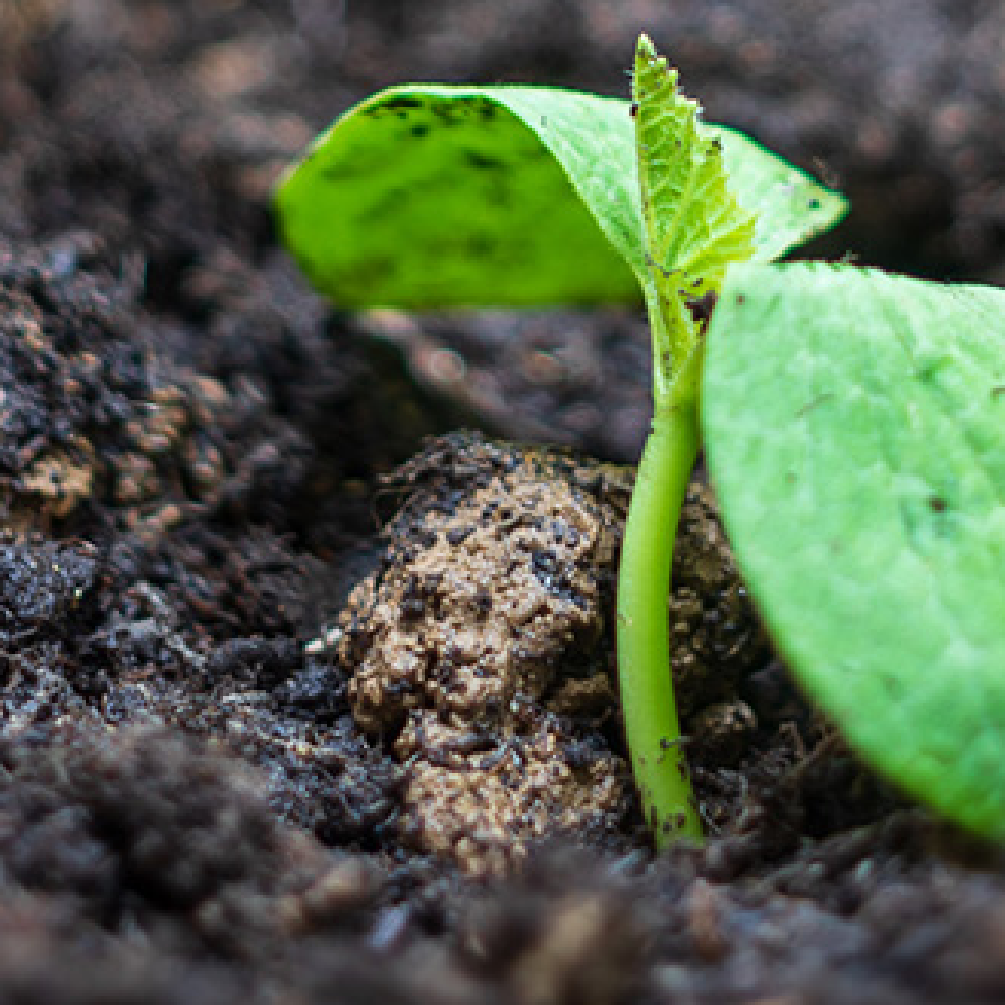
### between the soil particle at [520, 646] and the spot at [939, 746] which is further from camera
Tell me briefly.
Looks like the soil particle at [520, 646].

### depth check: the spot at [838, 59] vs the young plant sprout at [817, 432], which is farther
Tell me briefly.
The spot at [838, 59], I'd say.

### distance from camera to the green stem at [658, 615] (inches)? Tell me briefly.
Around 5.9 in.

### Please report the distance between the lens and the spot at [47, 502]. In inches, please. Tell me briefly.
Roughly 6.7 in.

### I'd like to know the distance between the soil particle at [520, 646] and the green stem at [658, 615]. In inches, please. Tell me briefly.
0.5 in

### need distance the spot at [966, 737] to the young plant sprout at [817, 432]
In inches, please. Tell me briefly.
0.8 in

